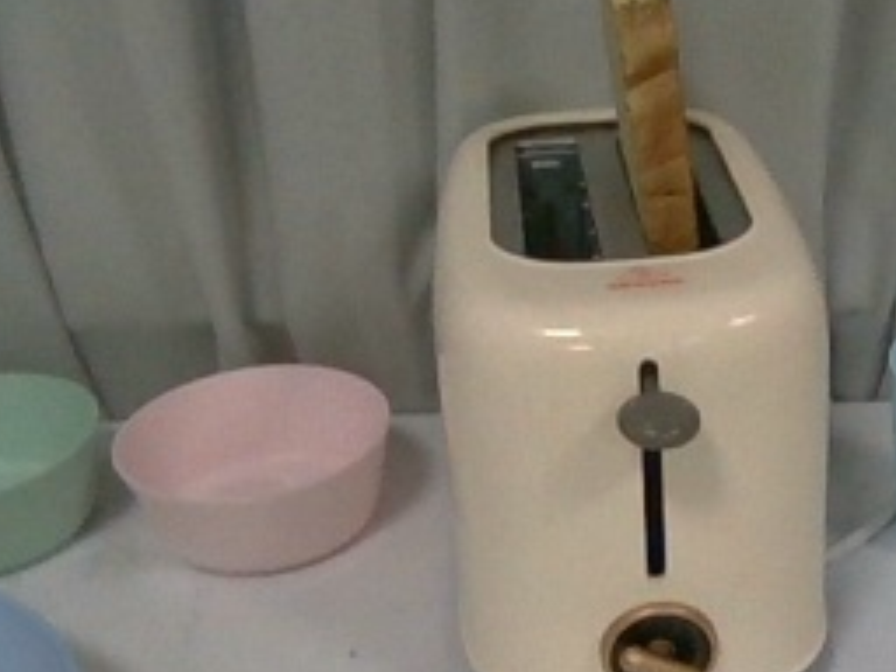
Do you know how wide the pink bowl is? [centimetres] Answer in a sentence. The breadth of the pink bowl is about 11.2 cm.
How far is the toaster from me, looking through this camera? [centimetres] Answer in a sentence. In this image, the depth of the toaster is roughly 42.6 cm.
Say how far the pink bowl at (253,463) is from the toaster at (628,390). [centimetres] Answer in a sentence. The pink bowl at (253,463) and the toaster at (628,390) are 28.2 cm apart.
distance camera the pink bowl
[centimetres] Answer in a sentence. The distance from the camera to the pink bowl is 64.9 cm.
